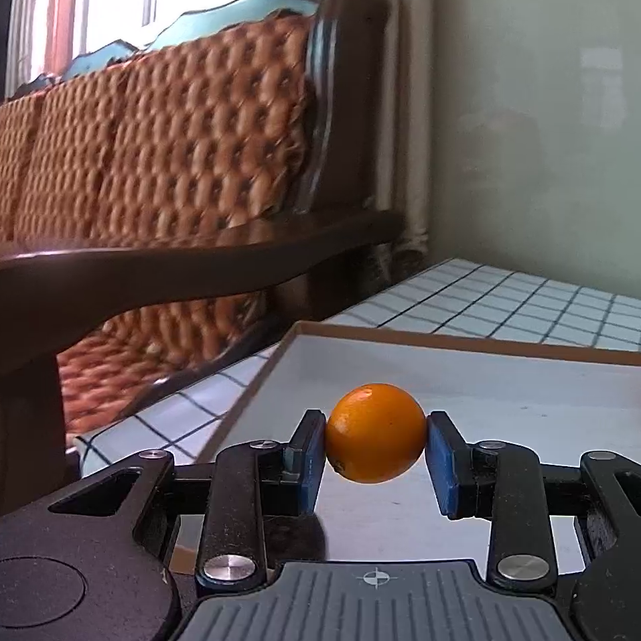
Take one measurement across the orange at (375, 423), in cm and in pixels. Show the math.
True size ≈ 2.8 cm
Endpoints: (375, 384), (375, 482)
Size in pixels = 482 - 384 = 98 px
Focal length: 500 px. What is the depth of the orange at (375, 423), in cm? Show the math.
Distance = focal length · true size / size in pixels = 500 · 2.8 / 98 = 14.3 cm
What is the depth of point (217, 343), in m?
0.654
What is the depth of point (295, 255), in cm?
51.1
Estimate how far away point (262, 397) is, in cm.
27.9
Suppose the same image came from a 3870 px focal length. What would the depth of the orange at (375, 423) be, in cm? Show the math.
Distance = focal length · true size / size in pixels = 3870 · 2.8 / 98 = 110.6 cm
